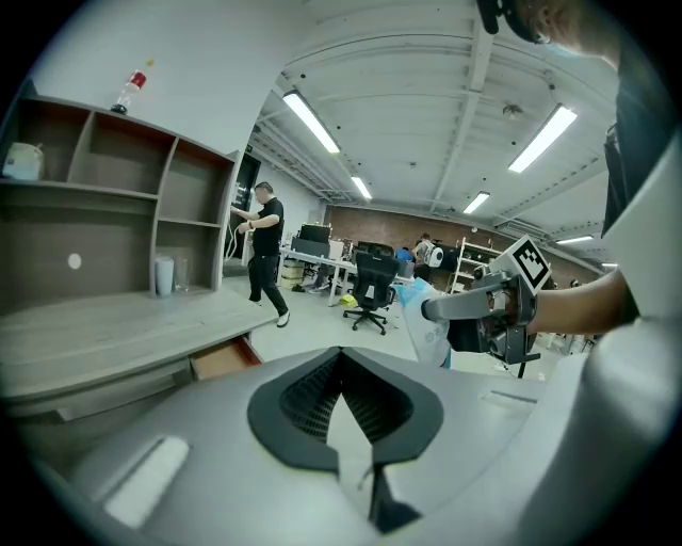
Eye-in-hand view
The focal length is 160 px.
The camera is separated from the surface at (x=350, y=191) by 457 centimeters.
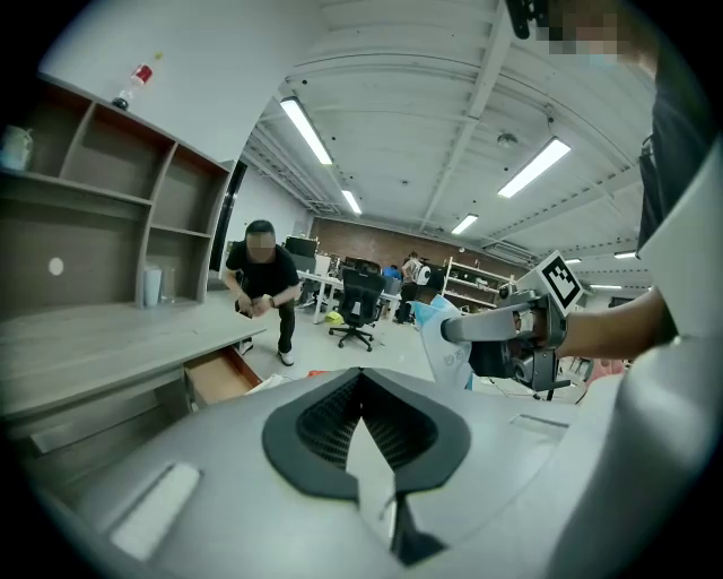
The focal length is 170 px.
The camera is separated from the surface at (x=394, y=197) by 369 centimeters.
